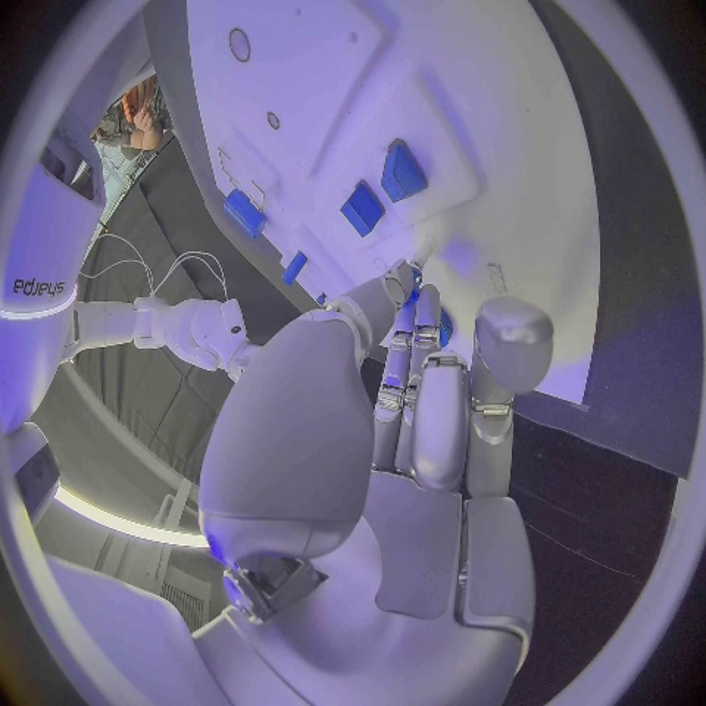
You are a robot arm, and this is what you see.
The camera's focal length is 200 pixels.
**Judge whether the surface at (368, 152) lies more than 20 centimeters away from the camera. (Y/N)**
N

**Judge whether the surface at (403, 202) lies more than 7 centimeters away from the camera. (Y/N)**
Y

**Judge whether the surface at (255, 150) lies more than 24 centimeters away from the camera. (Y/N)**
N

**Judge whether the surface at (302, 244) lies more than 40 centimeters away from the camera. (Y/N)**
N

